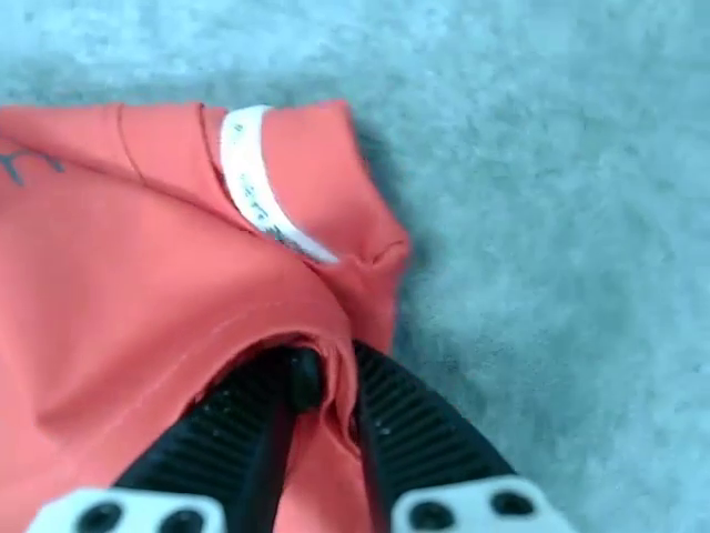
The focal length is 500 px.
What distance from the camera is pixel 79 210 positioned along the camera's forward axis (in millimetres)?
119

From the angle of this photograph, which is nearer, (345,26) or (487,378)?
(345,26)

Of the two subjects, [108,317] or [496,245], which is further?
[496,245]

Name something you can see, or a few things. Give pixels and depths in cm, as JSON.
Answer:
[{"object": "white label", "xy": [256, 183], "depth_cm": 11.5}, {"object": "red shirt", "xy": [145, 255], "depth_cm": 12.0}]

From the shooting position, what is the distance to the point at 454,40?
0.129 meters

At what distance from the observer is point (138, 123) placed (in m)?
0.116

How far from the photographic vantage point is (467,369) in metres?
0.164

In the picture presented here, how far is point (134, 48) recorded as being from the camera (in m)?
0.130

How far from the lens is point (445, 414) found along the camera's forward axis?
98 millimetres

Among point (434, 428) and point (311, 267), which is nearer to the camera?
point (434, 428)

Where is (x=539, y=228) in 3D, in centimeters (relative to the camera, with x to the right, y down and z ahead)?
(5.7, -1.0, 14.7)

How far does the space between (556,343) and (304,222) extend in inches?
3.73

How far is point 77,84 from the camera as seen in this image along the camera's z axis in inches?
5.22

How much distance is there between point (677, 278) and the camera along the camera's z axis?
153mm

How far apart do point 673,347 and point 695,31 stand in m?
0.094

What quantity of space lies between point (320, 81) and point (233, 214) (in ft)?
0.143

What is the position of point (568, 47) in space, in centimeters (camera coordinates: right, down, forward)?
(5.8, -5.5, 13.0)

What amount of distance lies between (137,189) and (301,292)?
0.045 m
